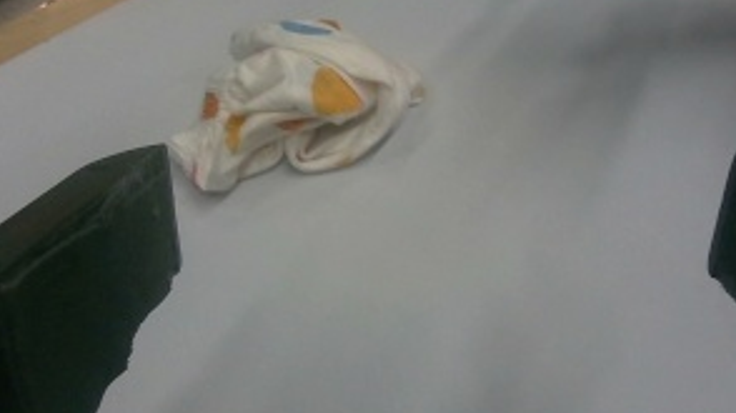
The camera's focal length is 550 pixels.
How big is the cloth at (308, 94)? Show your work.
Actual size ≈ 12.9 cm
Opposite edges: (200, 116), (416, 73)
Apparent size = sqrt((416 - 200)^2 + (116 - 73)^2) = 220 px
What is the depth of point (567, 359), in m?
0.219
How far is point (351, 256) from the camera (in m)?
0.255
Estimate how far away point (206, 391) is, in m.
0.211
